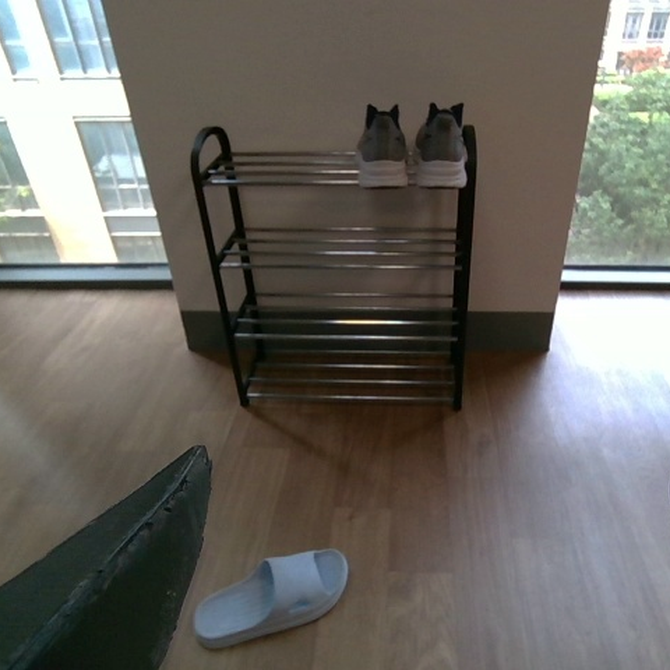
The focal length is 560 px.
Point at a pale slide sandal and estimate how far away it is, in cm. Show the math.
Position in the image: (289, 592)
Edges: (194, 618), (346, 573)
Span in the image = sqrt((346 - 194)^2 + (618 - 573)^2) = 159 px
True span ≈ 22.1 cm
Depth = focal length * true span / span in the image = 560 * 22.1 / 159 = 77.8 cm
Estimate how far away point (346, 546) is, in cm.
90.7
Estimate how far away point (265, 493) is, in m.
0.991
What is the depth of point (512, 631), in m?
0.801
